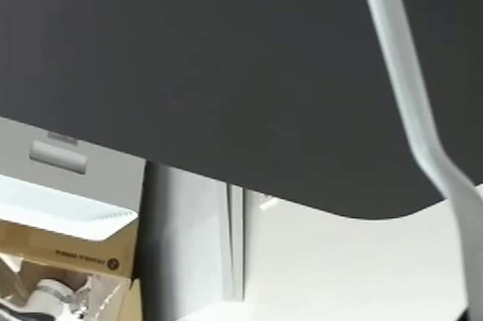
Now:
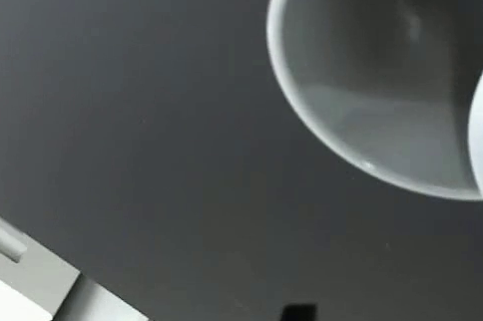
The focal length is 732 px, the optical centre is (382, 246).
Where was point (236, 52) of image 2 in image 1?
out of view
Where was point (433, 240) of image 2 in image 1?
out of view
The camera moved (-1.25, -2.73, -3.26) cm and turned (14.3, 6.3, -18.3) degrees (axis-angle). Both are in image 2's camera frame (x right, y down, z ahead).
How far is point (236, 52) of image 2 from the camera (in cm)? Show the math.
Match in image 1: out of view, so can't triangulate
Depth ≈ 35.7 cm
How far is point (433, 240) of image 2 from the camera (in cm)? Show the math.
Match in image 1: out of view, so can't triangulate
Depth ≈ 43.9 cm
